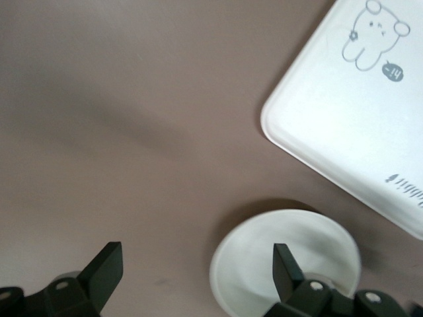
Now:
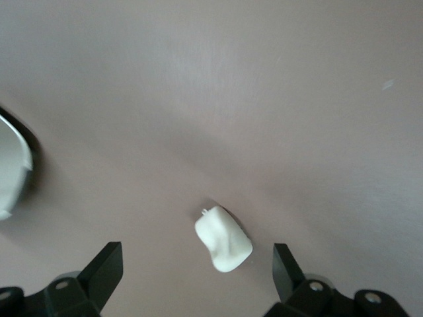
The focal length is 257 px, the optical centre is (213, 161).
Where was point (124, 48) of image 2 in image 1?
out of view
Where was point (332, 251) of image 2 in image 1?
out of view
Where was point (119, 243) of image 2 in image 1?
on the gripper
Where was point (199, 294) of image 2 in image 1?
[28, 45]
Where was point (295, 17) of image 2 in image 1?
out of view
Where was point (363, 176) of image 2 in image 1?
out of view
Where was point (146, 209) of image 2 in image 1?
out of view
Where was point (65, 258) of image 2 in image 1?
out of view
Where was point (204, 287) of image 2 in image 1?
[30, 35]
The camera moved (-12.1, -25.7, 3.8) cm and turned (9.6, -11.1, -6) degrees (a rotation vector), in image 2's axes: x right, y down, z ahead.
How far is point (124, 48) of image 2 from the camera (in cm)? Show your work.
Match in image 1: out of view, so can't triangulate
Depth by eye ≈ 28.7 cm
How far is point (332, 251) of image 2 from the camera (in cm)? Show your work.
Match in image 1: out of view, so can't triangulate
Depth by eye ≈ 26.4 cm
